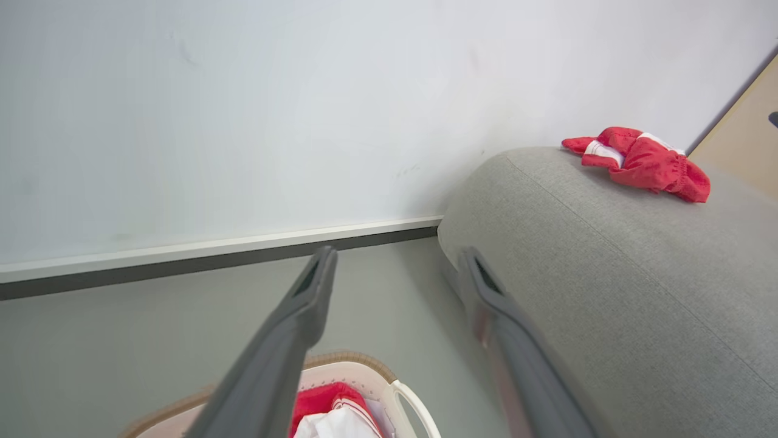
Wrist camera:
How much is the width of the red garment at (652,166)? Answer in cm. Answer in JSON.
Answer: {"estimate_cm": 8.2}
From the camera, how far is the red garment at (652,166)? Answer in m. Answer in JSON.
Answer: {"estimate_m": 0.398}
